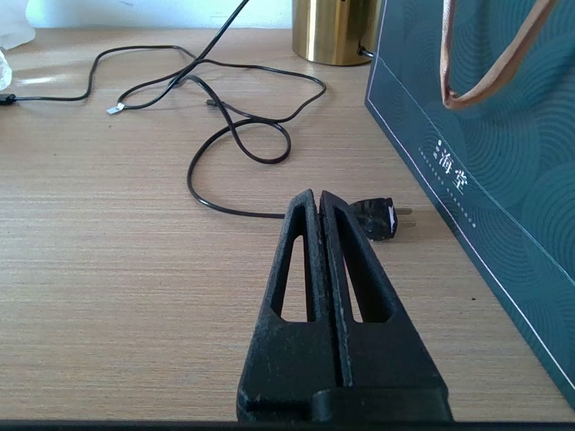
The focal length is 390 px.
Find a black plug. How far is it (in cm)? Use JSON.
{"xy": [376, 218], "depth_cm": 28.5}
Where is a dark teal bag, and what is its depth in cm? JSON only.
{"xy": [535, 180], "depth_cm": 20.9}
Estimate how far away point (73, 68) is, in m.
0.476
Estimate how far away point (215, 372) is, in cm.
22.5
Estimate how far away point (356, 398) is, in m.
0.063
